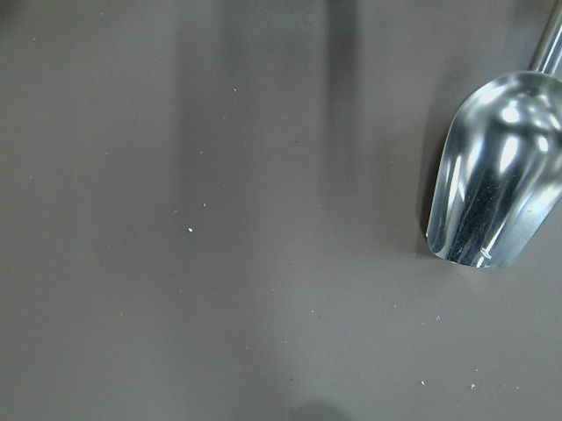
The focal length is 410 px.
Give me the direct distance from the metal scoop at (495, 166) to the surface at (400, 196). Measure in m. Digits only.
0.071
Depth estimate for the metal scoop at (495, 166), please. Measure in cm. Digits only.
30.0
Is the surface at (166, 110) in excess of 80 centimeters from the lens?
no
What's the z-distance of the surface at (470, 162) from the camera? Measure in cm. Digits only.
30.1
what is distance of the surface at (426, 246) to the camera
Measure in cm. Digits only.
32.8
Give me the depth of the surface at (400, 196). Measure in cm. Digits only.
32.8
